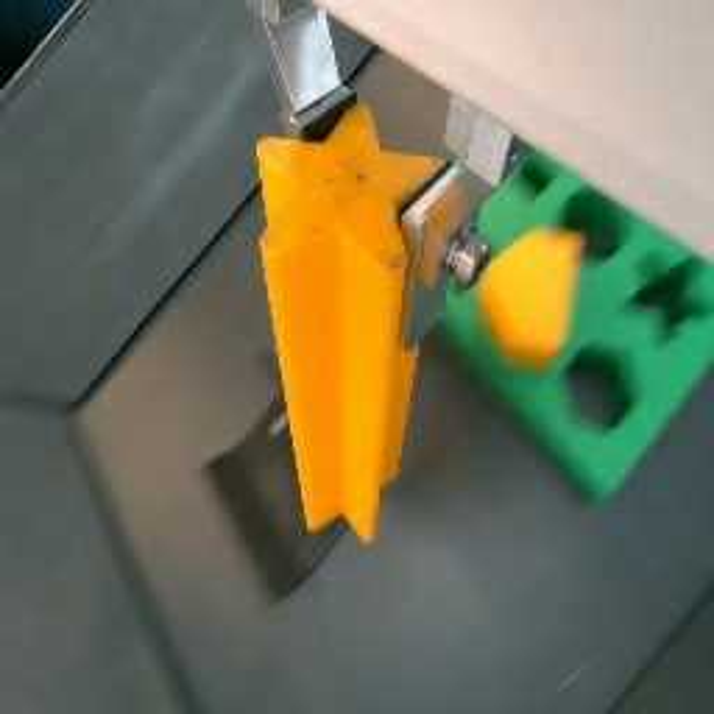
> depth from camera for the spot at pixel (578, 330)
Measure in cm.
About 33.7 cm.
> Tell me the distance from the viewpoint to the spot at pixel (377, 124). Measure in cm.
Approximately 48.4 cm.
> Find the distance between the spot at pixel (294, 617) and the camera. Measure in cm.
I'd estimate 39.4 cm.
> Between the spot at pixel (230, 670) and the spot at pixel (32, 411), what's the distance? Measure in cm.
Straight line: 31.9 cm.
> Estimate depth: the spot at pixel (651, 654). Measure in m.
About 0.322 m from the camera.
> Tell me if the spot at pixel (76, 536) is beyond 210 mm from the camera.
yep
